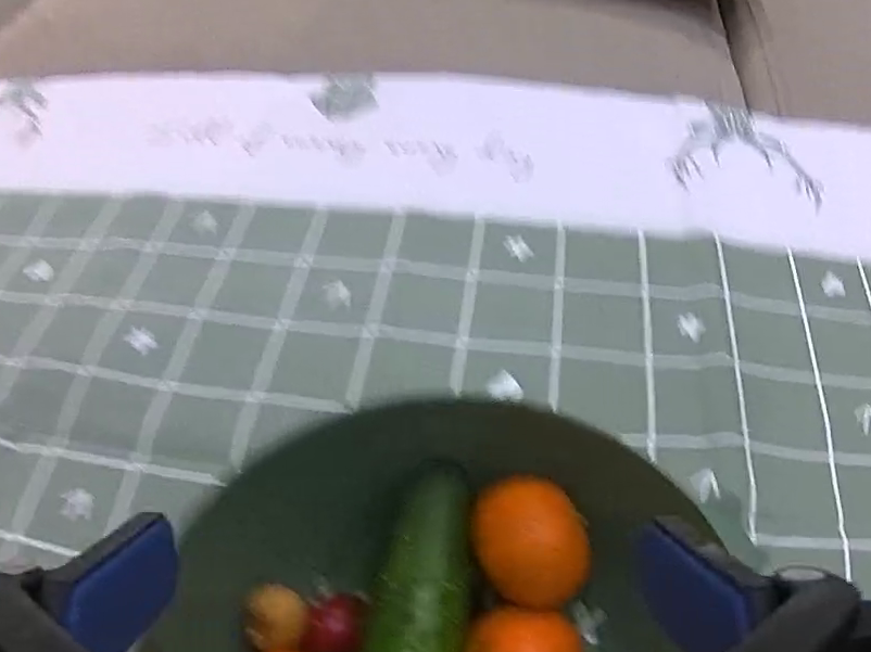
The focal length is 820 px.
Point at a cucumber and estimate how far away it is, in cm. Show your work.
Location: (417, 610)
Endpoints: (370, 594), (471, 609)
Span in the image = √((471 − 370)² + (609 − 594)²) = 102 px
Actual span ≈ 3.5 cm
Depth = focal length × actual span ÷ span in the image = 820 × 3.5 ÷ 102 = 28.1 cm
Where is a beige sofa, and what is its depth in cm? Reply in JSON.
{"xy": [424, 12], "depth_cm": 63.1}
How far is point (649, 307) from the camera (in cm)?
41.8
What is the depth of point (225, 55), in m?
0.617
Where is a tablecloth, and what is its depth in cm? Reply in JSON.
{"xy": [314, 296], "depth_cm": 43.2}
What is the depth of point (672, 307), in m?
0.418
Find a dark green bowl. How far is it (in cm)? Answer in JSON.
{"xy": [302, 500], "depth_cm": 28.7}
